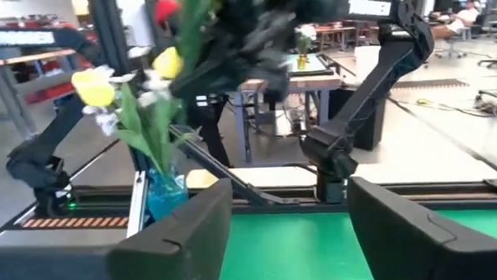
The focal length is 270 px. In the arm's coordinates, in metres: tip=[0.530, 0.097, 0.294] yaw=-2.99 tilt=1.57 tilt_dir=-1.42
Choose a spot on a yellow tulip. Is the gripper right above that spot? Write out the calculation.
Yellow tulip: at (168, 61)
Going straight down, the gripper lands: below the image
Error right in the image ≈ -0.106 m
Error up in the image ≈ 0.200 m
Image right, in the arm's axes = (cos(yaw), sin(yaw)) = (cos(-2.99), sin(-2.99)) = (-0.989, -0.151)
Image up, in the arm's axes = (-sin(yaw), cos(yaw)) = (0.151, -0.989)
Move = error right · image right + error up · image up = -0.106 · (-0.989, -0.151) + 0.200 · (0.151, -0.989) = (0.135, -0.182) m
New position = tip + move = (0.530, 0.097) + (0.135, -0.182) = (0.665, -0.085) m
Length of the move = √(0.135² + (-0.182)²) = 0.227 m
Lined up (within 0.02 m)? 0.227 ≥ 0.02, so no
